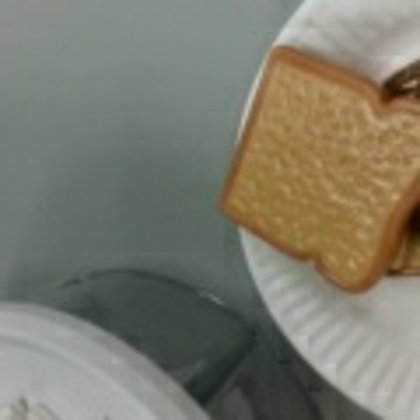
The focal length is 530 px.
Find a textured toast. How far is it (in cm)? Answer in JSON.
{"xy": [323, 169], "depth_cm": 21.7}
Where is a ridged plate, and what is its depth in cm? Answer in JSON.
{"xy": [369, 344], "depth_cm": 25.3}
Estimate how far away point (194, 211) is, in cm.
29.6
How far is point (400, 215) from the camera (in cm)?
20.4
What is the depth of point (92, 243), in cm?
33.5
